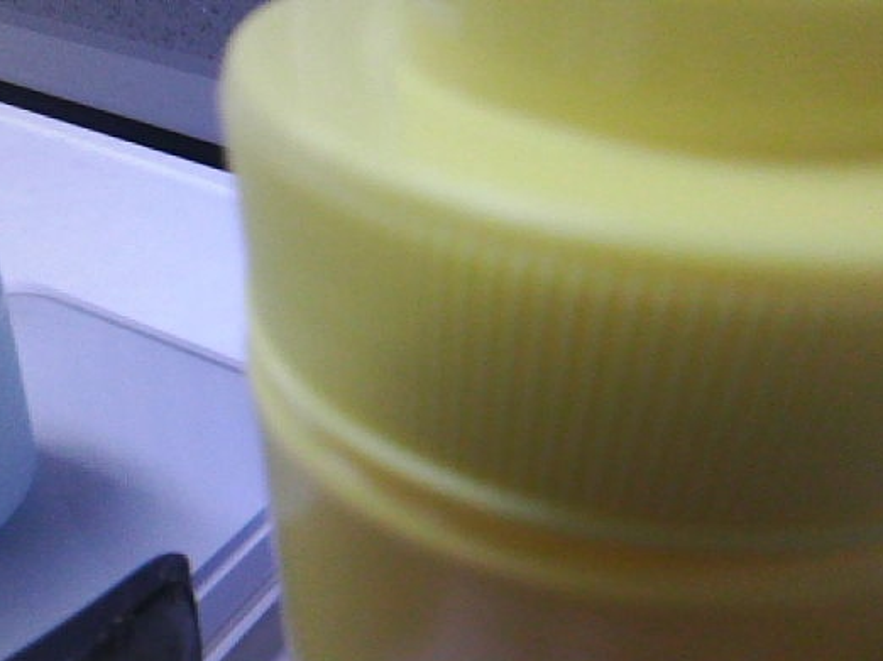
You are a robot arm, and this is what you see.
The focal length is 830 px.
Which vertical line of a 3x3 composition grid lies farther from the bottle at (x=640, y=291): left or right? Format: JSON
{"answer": "left"}
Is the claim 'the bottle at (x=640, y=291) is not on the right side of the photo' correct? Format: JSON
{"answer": "no"}
